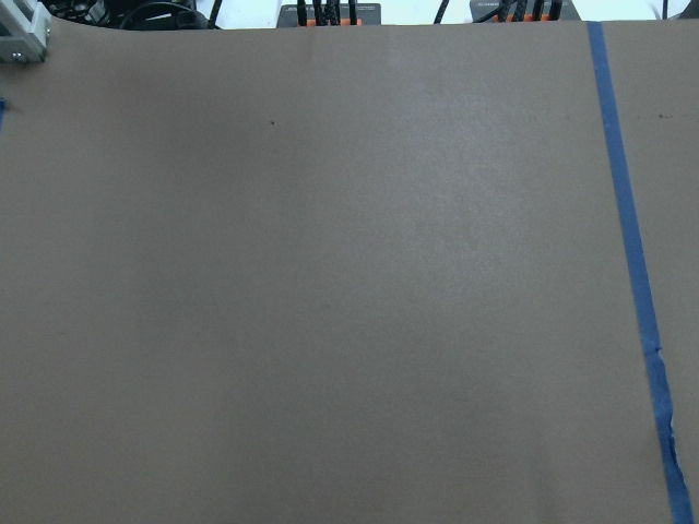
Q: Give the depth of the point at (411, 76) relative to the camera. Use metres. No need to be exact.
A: 0.34 meters.
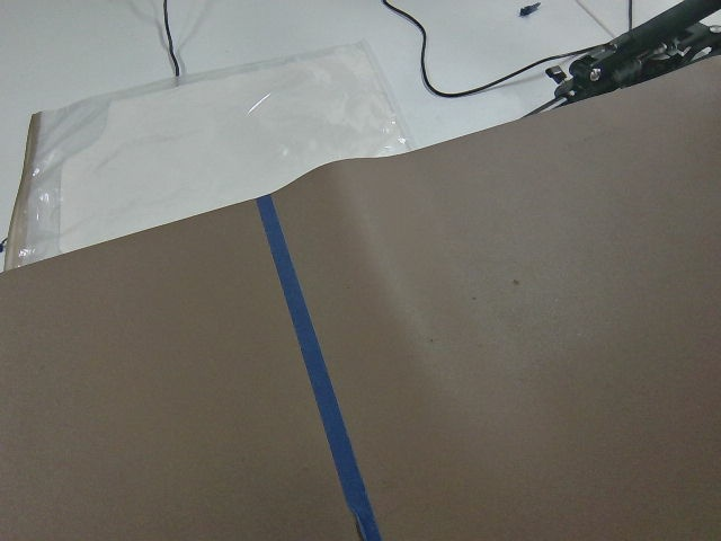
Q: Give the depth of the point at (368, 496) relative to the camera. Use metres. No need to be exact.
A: 0.24 meters.
